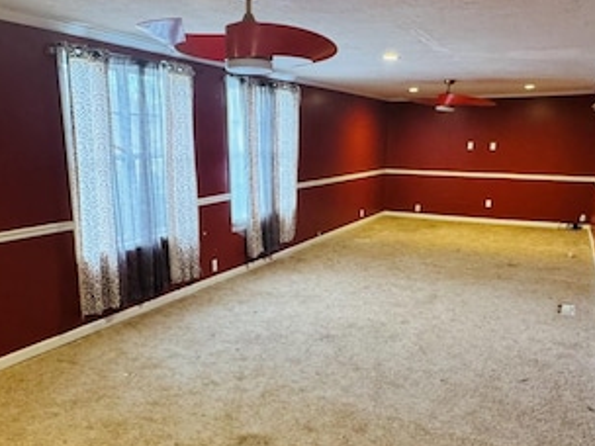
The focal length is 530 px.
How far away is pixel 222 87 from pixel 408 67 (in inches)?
68.5

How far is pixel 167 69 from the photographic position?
13.3 feet

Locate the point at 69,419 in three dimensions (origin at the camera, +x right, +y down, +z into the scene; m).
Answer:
(-1.15, 1.00, 2.64)

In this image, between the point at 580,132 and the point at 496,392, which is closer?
the point at 496,392

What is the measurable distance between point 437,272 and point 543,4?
3330 mm

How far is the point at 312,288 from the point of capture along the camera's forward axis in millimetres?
4956

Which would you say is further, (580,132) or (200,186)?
(580,132)

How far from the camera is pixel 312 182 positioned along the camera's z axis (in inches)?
266

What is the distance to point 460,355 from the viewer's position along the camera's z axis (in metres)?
3.48

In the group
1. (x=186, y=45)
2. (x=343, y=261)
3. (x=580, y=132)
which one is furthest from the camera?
(x=580, y=132)

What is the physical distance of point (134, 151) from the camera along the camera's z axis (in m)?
3.85

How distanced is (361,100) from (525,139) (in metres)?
2.64

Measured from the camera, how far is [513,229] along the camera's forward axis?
26.4 feet

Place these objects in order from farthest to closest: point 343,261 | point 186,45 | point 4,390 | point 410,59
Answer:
point 343,261 → point 410,59 → point 4,390 → point 186,45

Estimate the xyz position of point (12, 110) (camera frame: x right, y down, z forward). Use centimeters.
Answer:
(-170, -67, 314)

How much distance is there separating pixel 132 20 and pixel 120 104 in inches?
30.4

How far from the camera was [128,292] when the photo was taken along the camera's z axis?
3.97 meters

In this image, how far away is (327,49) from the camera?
90.5 inches

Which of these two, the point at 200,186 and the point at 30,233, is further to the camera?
the point at 200,186

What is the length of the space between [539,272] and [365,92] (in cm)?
349

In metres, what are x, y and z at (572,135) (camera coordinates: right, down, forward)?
(4.08, -1.29, 7.91)

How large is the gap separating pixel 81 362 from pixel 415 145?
22.6 feet

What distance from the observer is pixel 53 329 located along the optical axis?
3518mm
